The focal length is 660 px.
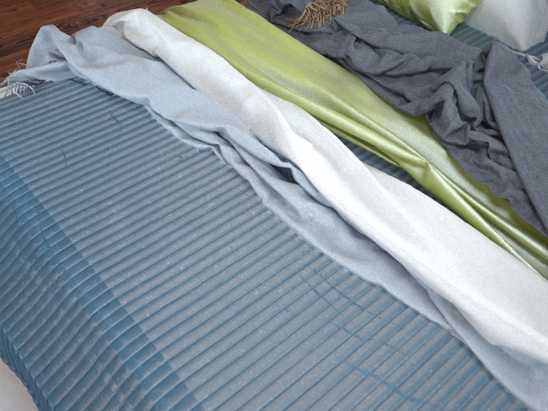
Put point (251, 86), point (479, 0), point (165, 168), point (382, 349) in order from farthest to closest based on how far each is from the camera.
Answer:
1. point (479, 0)
2. point (251, 86)
3. point (165, 168)
4. point (382, 349)

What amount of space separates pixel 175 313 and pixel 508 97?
967mm

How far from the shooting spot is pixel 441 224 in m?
1.49

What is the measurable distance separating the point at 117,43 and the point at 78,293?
2.83ft

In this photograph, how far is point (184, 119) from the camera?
1727 mm

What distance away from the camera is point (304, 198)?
1.54 metres

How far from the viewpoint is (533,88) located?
1727 millimetres

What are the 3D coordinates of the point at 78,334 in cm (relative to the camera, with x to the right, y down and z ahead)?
(-38, 25, 139)

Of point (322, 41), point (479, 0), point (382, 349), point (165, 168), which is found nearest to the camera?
point (382, 349)

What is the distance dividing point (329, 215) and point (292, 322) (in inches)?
10.8

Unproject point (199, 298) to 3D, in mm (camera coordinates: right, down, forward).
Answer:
(-149, 186, 1409)

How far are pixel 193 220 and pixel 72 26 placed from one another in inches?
60.8

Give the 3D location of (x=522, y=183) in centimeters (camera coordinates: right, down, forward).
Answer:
(57, -5, 149)

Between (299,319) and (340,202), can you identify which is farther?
(340,202)

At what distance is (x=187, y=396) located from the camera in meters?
1.27

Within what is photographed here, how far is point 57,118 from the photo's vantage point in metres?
1.82

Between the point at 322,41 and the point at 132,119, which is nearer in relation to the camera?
the point at 132,119

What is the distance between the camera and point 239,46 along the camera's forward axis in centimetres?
194

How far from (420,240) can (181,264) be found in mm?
520

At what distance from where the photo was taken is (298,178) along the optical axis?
1557mm

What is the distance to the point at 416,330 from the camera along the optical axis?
136 cm

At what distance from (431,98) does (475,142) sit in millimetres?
151

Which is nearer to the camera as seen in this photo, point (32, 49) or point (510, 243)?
point (510, 243)
